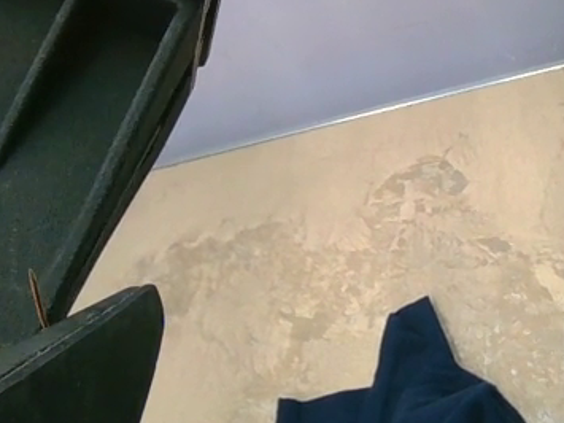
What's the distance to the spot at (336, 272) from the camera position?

Around 19.7 in.

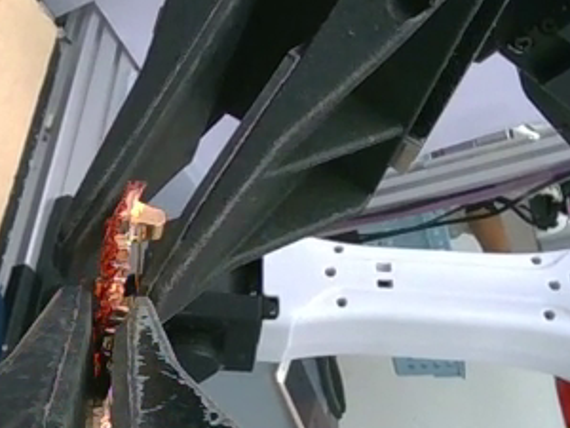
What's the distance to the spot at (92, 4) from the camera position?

Around 26.7 in.

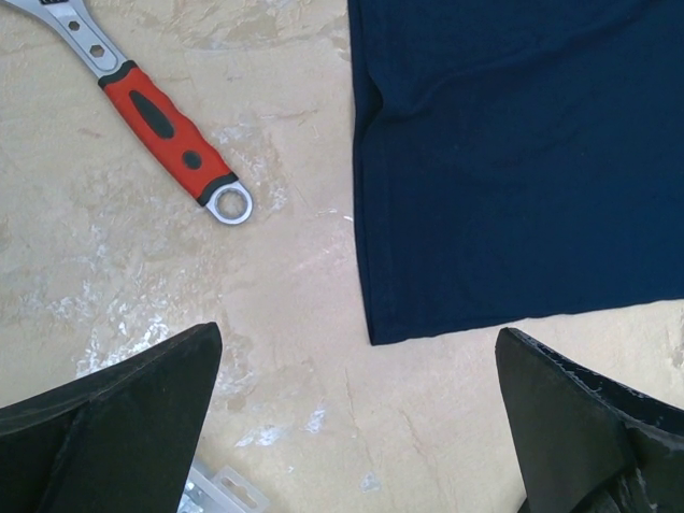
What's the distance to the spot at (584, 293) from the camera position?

Around 16.2 in.

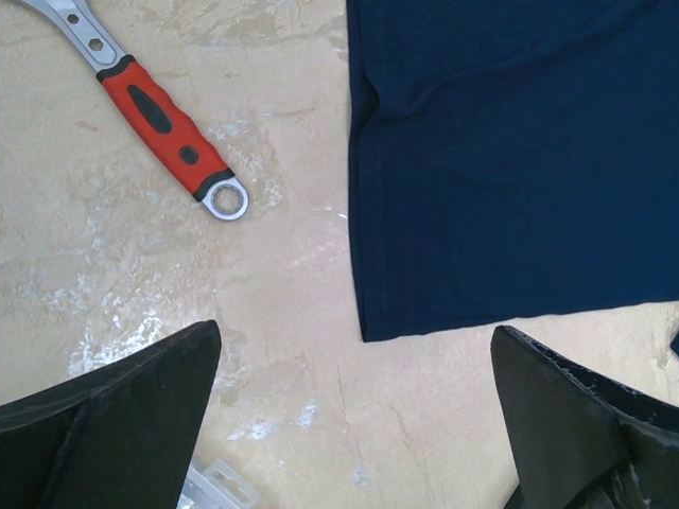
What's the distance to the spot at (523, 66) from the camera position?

Around 15.8 in.

